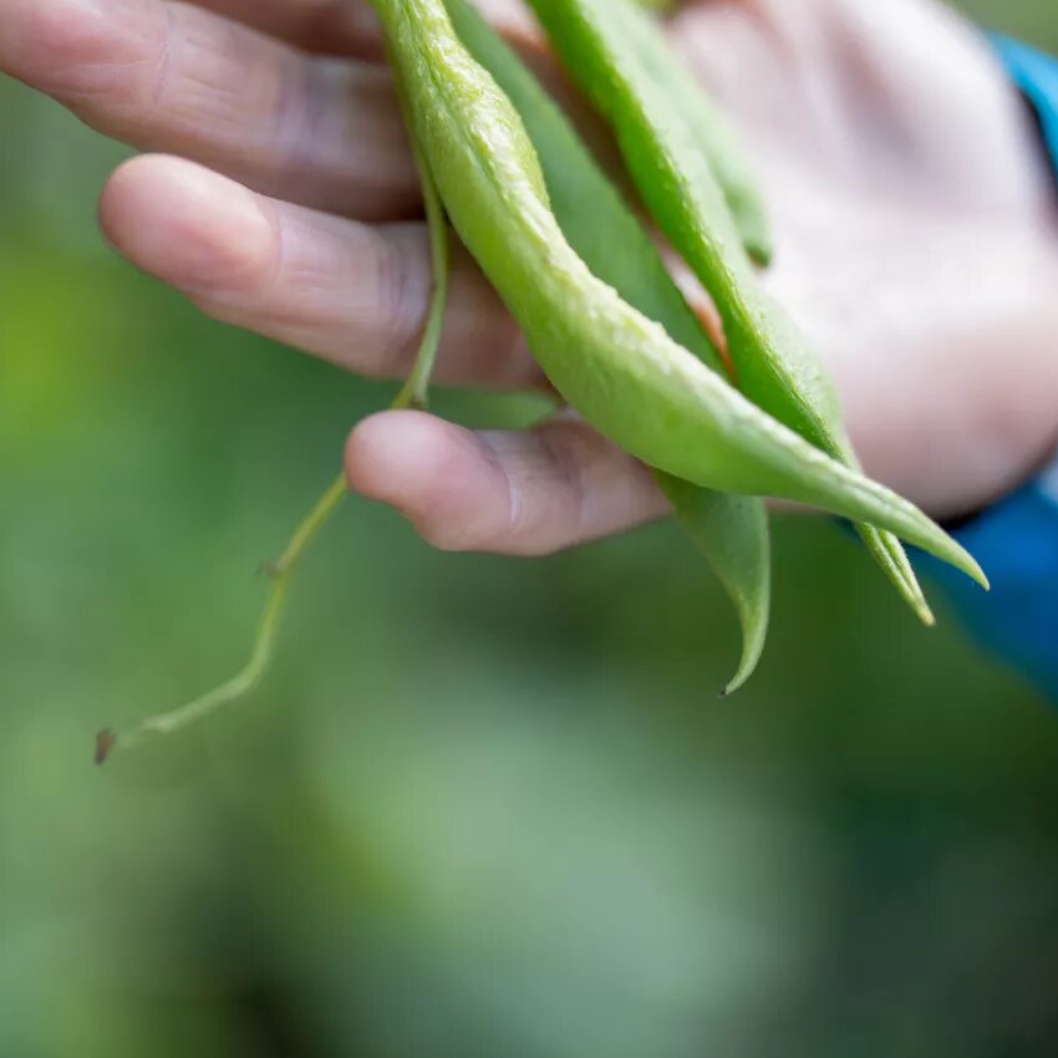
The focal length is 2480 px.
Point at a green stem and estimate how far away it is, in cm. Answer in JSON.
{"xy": [306, 524], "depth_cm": 31.5}
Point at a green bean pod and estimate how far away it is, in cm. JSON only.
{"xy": [639, 110], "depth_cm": 31.8}
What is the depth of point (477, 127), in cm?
28.8
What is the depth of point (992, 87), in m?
0.463
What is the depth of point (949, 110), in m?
0.450
